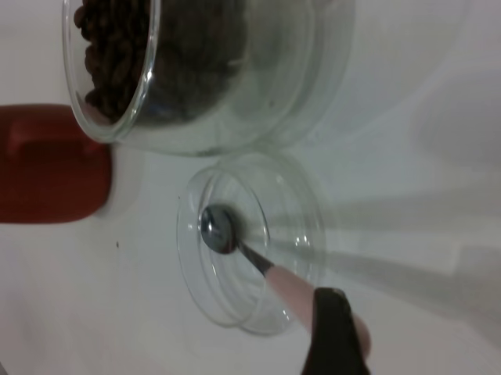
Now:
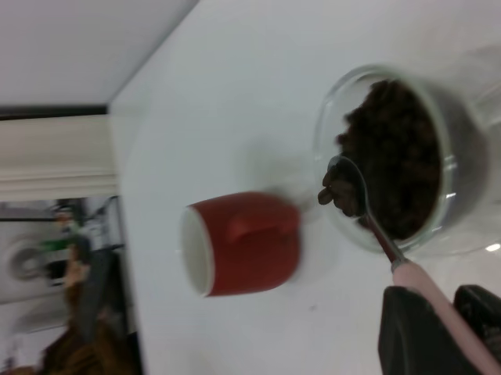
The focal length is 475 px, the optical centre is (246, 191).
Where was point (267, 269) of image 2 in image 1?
[63, 193]
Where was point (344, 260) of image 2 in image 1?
[147, 186]
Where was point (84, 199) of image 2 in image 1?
out of view
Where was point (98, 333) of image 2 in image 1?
out of view
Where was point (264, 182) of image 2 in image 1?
hidden
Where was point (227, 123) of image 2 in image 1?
[57, 32]
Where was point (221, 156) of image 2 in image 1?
[51, 72]
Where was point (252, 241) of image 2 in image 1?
[42, 157]
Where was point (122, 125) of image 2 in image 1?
out of view
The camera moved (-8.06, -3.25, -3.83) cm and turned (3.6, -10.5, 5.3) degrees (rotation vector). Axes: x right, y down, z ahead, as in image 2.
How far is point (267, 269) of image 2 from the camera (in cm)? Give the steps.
Match in image 1: (63, 193)
Lens distortion: small
With the camera's turn undone = (63, 193) rotated by (-3.6, 10.5, -5.3) degrees = (159, 234)
Shift in x = 159 - 267 = -108 px
Pixels from centre = 159 - 246 = -87 px
Depth = (focal length × move right - pixels from centre × move ahead) / shift = (475 × (-8.06) - (-87) × (-3.83)) / (-108) = (-3828.5 - 333.21) / (-108) = -4161.71 / (-108) = 38.5 cm
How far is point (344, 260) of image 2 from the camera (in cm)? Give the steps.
Match in image 1: (147, 186)
Lens distortion: small
With the camera's turn undone = (147, 186) rotated by (-3.6, 10.5, -5.3) degrees = (237, 221)
Shift in x = 237 - 344 = -107 px
Pixels from centre = 237 - 246 = -9 px
Depth = (focal length × move right - pixels from centre × move ahead) / shift = (475 × (-8.06) - (-9) × (-3.83)) / (-107) = (-3828.5 - 34.47) / (-107) = -3862.97 / (-107) = 36.1 cm
